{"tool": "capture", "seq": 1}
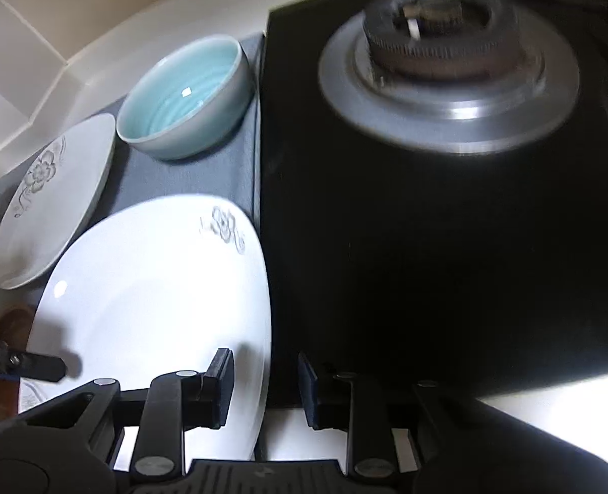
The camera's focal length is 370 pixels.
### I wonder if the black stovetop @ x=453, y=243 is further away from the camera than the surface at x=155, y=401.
yes

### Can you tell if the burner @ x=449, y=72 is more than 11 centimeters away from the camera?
yes

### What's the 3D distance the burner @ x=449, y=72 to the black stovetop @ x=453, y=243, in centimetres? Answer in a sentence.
It's about 11.2 centimeters.

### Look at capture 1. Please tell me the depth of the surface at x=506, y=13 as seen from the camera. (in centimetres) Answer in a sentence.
Its depth is about 19.8 centimeters.

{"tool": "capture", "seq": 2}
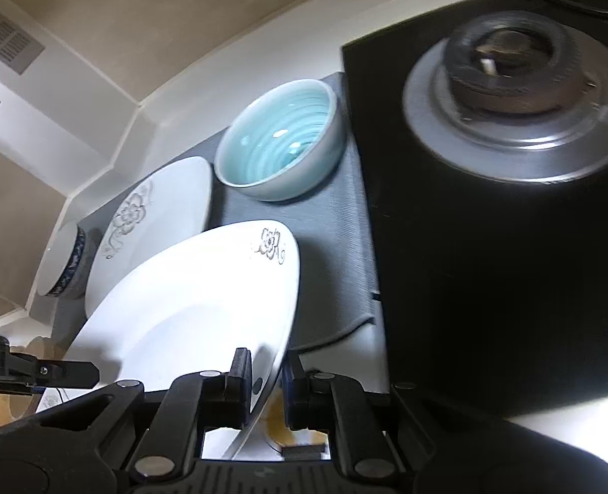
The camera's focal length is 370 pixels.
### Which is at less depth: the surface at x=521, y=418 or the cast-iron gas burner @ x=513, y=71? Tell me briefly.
The surface at x=521, y=418, I think.

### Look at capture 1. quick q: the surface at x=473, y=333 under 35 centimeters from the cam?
yes

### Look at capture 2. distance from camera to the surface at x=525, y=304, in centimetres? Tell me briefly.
Estimated at 18.1 centimeters.

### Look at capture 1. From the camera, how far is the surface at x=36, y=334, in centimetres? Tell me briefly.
About 22.8 centimeters from the camera.

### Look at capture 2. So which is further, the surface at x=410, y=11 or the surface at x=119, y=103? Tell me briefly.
the surface at x=119, y=103

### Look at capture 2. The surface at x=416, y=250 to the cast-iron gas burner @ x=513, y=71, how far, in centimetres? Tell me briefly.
14.9 centimeters

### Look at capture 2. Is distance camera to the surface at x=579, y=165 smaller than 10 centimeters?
no

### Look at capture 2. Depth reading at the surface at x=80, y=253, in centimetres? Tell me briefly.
Roughly 43.2 centimeters.

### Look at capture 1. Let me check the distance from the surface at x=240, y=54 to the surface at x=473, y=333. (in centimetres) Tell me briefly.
Best guess: 23.8 centimeters.

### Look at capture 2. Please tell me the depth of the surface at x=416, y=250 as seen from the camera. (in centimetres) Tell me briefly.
23.4 centimeters from the camera.

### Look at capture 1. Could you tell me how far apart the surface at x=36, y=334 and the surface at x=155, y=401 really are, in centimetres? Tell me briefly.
23.1 centimeters

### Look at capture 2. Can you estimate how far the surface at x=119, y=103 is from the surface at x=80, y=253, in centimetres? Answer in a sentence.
It comes to 28.1 centimeters.

